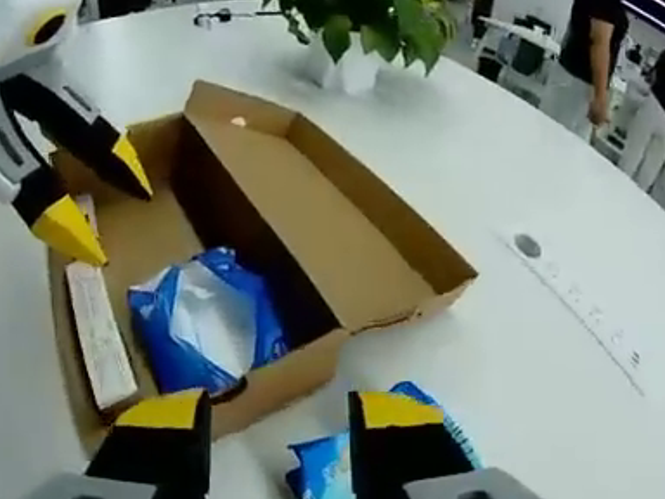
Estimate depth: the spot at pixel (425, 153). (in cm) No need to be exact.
53 centimeters
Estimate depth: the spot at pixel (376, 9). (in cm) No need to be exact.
49 centimeters
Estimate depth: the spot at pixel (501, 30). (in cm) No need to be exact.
347 centimeters
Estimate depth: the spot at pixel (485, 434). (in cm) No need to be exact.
25 centimeters
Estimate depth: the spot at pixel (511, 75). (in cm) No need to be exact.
351 centimeters
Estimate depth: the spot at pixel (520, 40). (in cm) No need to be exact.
340 centimeters
